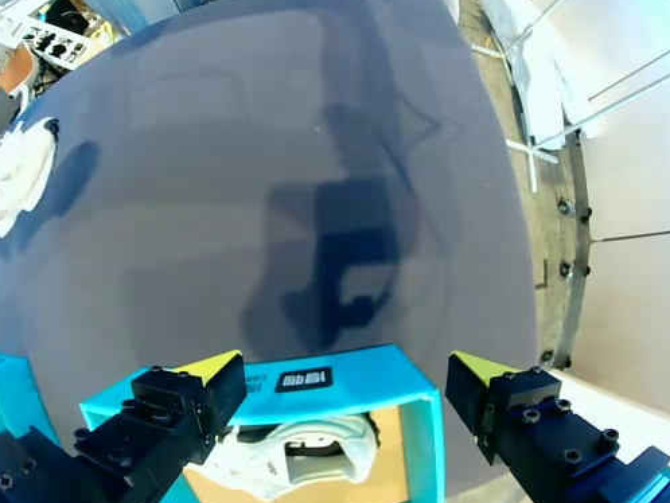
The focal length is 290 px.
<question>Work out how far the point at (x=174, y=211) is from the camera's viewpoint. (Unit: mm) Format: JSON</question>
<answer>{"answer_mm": 336}</answer>
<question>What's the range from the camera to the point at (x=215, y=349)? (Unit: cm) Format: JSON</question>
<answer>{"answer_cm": 32.9}</answer>
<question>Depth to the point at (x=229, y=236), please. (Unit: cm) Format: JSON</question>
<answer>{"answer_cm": 33.8}</answer>
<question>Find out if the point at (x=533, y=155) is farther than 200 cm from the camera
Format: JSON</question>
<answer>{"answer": false}</answer>
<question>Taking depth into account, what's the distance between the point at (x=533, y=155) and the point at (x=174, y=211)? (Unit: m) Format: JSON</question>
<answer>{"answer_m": 1.587}</answer>
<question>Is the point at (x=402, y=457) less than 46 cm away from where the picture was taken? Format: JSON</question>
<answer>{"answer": true}</answer>
